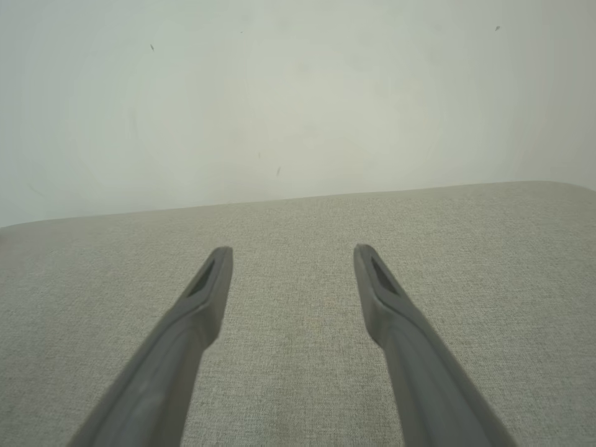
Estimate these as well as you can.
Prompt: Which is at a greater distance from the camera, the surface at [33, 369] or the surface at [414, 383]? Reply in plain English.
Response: The surface at [33, 369] is more distant.

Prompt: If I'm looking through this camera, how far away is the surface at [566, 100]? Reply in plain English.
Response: 51.3 centimetres, roughly.

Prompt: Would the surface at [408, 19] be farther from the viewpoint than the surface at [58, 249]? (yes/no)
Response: yes

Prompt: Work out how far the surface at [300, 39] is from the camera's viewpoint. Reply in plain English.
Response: That's 53.0 centimetres.

